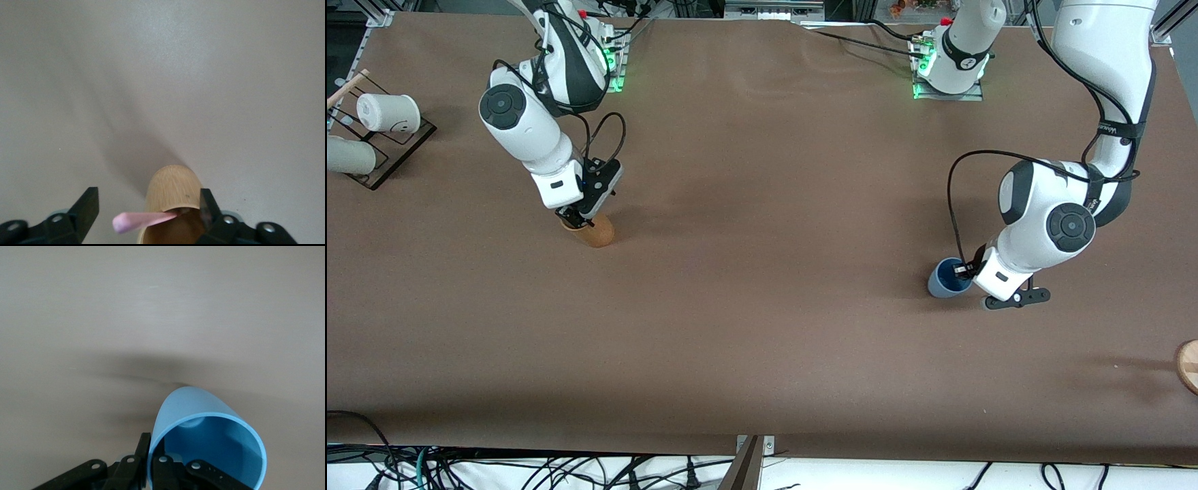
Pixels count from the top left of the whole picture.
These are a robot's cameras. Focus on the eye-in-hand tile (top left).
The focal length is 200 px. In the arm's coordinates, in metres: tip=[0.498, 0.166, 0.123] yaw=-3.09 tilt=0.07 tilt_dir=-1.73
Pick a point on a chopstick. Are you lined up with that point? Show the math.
Chopstick: pixel (144, 220)
Spot straight below the gripper: (150, 194)
Offset right in the picture ≈ -0.002 m
Offset up in the picture ≈ 0.003 m
Picture right, in the arm's axes = (cos(yaw), sin(yaw)) = (cos(-3.09), sin(-3.09)) = (-0.999, -0.052)
Picture up, in the arm's axes = (-sin(yaw), cos(yaw)) = (0.052, -0.999)
Move = offset right × picture right + offset up × picture up = -0.002 × (-0.999, -0.052) + 0.003 × (0.052, -0.999) = (0.002, -0.003) m
New position = tip + move = (0.498, 0.166) + (0.002, -0.003) = (0.500, 0.163) m
Distance to move = √(0.002² + (-0.003)²) = 0.004 m
Lined up (within 0.02 m)? 0.004 < 0.02, so yes
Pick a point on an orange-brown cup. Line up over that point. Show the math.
Orange-brown cup: pixel (172, 187)
Spot straight below the gripper: (150, 194)
Offset right in the picture ≈ 0.021 m
Offset up in the picture ≈ -0.011 m, ignoring height (the point only appears above the landing spot because of the viewpoint)
Picture right, in the arm's axes = (cos(yaw), sin(yaw)) = (cos(-3.09), sin(-3.09)) = (-0.999, -0.052)
Picture up, in the arm's axes = (-sin(yaw), cos(yaw)) = (0.052, -0.999)
Move = offset right × picture right + offset up × picture up = 0.021 × (-0.999, -0.052) + (-0.011) × (0.052, -0.999) = (-0.022, 0.010) m
New position = tip + move = (0.498, 0.166) + (-0.022, 0.010) = (0.476, 0.176) m
Distance to move = √((-0.022)² + 0.010²) = 0.024 m
Lined up to begin with (within 0.02 m)? 0.024 ≥ 0.02, so no
